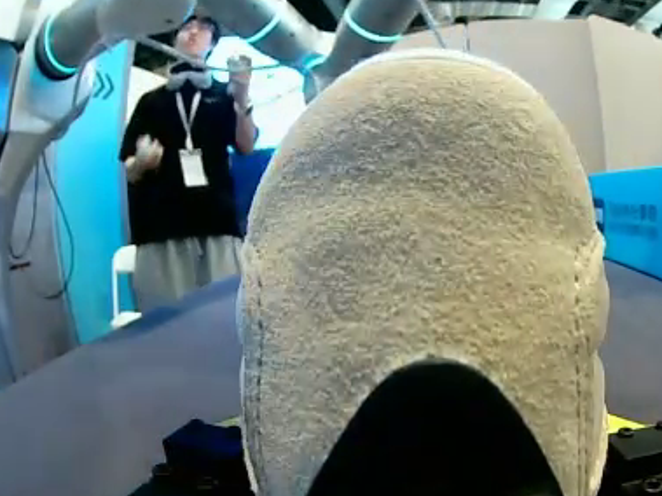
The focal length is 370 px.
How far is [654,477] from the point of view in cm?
4.4

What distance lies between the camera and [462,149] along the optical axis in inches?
2.30

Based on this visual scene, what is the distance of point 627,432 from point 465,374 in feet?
0.19

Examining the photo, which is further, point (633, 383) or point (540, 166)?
point (633, 383)

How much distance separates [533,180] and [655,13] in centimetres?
735.5

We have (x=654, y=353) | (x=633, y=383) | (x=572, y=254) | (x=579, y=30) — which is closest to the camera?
(x=572, y=254)

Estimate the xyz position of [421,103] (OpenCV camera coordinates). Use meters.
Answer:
(0.015, -0.026, 0.060)

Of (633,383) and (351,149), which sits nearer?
(351,149)

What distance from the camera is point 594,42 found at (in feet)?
4.25

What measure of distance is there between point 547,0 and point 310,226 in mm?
6789

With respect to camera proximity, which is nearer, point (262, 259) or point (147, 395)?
point (262, 259)

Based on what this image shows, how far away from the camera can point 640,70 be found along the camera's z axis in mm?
1287

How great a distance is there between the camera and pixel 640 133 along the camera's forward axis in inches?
52.62

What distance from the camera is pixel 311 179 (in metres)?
0.07

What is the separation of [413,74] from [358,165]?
0.02 meters

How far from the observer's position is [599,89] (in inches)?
52.51

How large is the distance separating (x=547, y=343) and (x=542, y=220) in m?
0.02

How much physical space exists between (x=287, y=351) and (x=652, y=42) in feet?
8.01

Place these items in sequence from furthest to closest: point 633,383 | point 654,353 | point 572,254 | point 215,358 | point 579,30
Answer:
point 579,30 > point 215,358 > point 654,353 > point 633,383 > point 572,254

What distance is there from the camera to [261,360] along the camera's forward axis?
6.5 cm

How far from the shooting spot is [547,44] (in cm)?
146.3

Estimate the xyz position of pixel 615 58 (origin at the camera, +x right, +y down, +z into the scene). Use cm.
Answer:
(137.5, -104.7, 129.4)

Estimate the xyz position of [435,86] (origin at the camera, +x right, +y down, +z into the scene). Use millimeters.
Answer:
(17, -30, 60)
